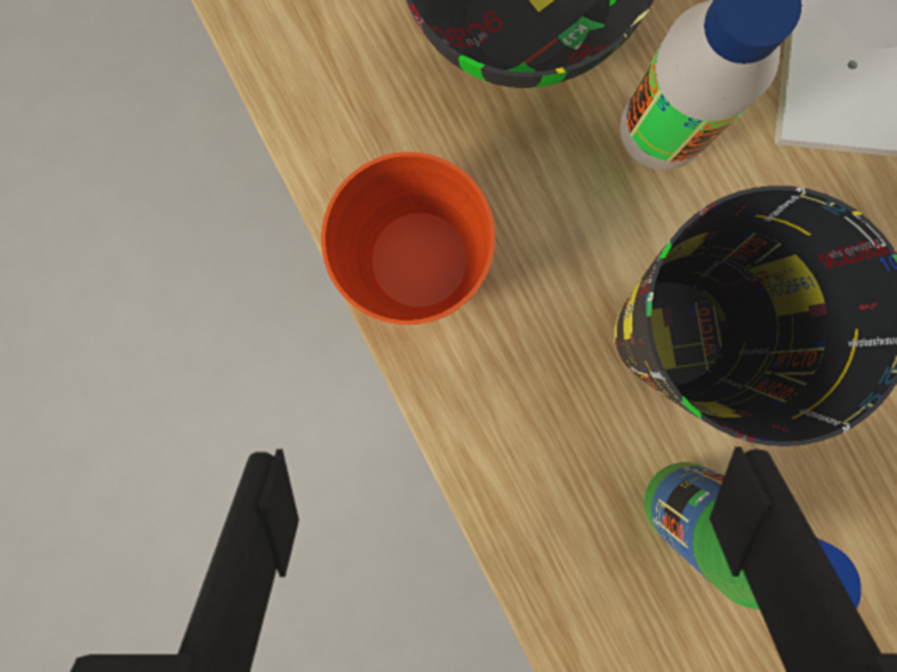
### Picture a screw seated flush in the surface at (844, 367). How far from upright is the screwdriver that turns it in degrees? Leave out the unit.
83

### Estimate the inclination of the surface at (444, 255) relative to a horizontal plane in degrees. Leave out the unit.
0

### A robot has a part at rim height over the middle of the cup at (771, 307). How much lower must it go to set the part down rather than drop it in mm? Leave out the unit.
117

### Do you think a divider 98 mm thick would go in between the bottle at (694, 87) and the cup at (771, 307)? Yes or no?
No

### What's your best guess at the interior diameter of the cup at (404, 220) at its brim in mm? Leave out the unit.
74

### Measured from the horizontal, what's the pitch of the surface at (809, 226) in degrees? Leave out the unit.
83

